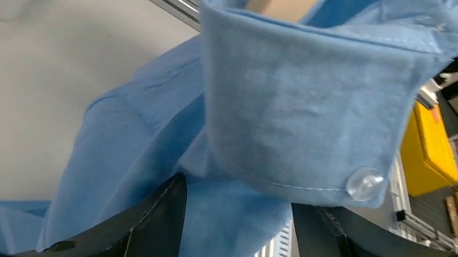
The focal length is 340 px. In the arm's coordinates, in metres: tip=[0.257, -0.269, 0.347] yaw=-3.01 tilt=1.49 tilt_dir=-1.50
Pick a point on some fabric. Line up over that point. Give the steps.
Fabric: pixel (265, 108)
Going straight down, the gripper lands at: (238, 184)
Error right in the picture ≈ -0.027 m, ignoring height (the point only appears right of the landing spot because of the viewpoint)
Error up in the picture ≈ -0.004 m
Picture right, in the arm's axes = (cos(yaw), sin(yaw)) = (cos(-3.01), sin(-3.01)) = (-0.991, -0.131)
Picture up, in the arm's axes = (-sin(yaw), cos(yaw)) = (0.131, -0.991)
Move = error right × picture right + error up × picture up = -0.027 × (-0.991, -0.131) + (-0.004) × (0.131, -0.991) = (0.026, 0.008) m
Target = tip + move = (0.257, -0.269) + (0.026, 0.008) = (0.283, -0.261) m
Length of the move = √(0.026² + 0.008²) = 0.027 m
Already lined up (within 0.02 m)? 0.027 ≥ 0.02, so no
